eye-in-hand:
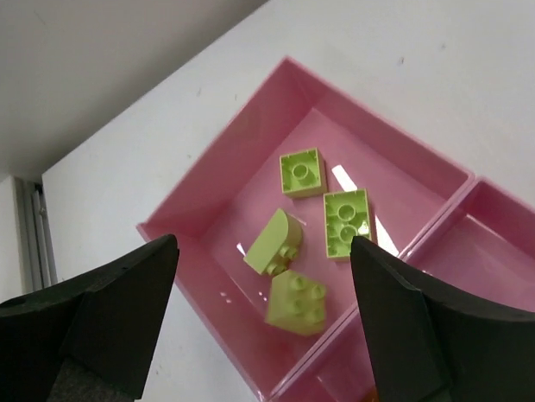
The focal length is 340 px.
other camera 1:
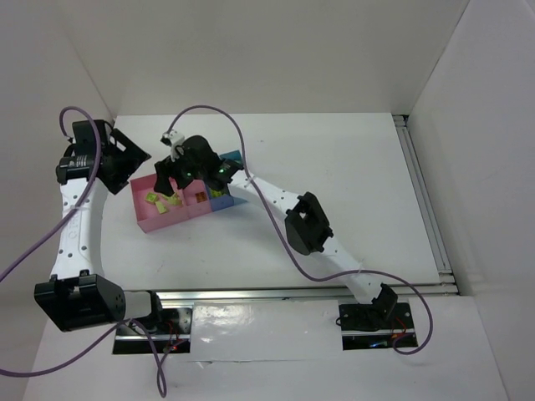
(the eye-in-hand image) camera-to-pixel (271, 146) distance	29.4 centimetres
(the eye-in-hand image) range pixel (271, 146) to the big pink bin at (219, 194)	6.1 centimetres
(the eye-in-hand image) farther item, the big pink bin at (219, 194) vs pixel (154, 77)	pixel (154, 77)
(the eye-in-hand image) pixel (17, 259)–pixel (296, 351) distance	35.3 centimetres
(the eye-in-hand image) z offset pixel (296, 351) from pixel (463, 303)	17.5 centimetres
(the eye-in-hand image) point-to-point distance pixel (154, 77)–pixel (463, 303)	41.7 centimetres
